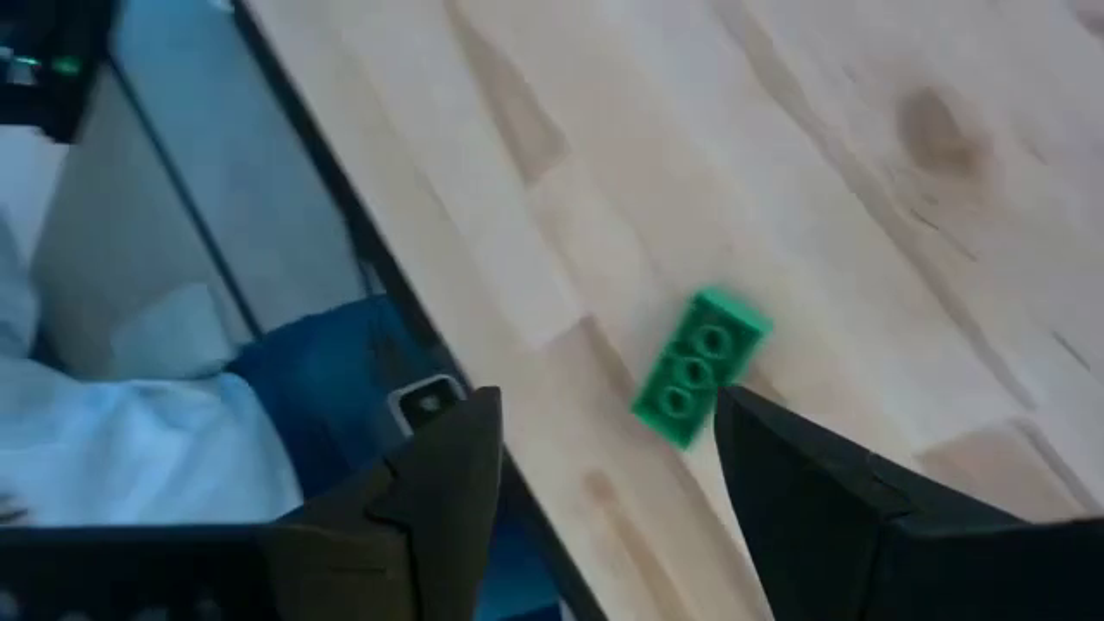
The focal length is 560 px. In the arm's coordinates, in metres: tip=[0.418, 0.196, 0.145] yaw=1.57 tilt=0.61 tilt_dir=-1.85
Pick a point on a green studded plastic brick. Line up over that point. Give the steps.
Green studded plastic brick: at (721, 330)
Going straight down, the gripper lands at: (787, 300)
Gap right in the image ≈ -0.019 m
Gap up in the image ≈ -0.011 m
Image right, in the arm's axes = (cos(yaw), sin(yaw)) = (cos(1.57), sin(1.57)) = (0.001, 1.000)
Image up, in the arm's axes = (-sin(yaw), cos(yaw)) = (-1.000, 0.001)
Move = gap right * image right + gap up * image up = -0.019 * (0.001, 1.000) + (-0.011) * (-1.000, 0.001) = (0.011, -0.019) m
Goal = tip + move = (0.418, 0.196) + (0.011, -0.019) = (0.429, 0.177) m
Distance to move = sqrt(0.011^2 + (-0.019)^2) = 0.022 m
Lined up to begin with (within 0.02 m)? 0.022 >= 0.02, so no
